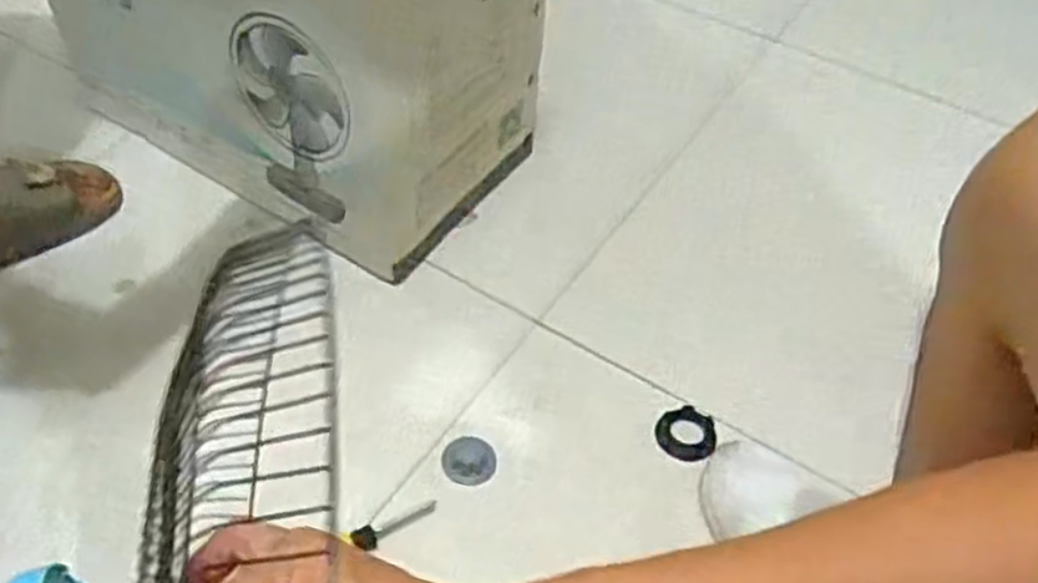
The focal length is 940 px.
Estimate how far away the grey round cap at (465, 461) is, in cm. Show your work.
Edges: (440, 461), (497, 461)
Physical span ~ 5.5 cm
Span in pixels = 497 - 440 = 57 px
Depth = focal length * physical span / span in pixels = 940 * 5.5 / 57 = 90.7 cm
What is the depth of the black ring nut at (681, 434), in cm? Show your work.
Edges: (653, 434), (717, 434)
Physical span ~ 6.2 cm
Span in pixels = 717 - 653 = 64 px
Depth = focal length * physical span / span in pixels = 940 * 6.2 / 64 = 91.1 cm
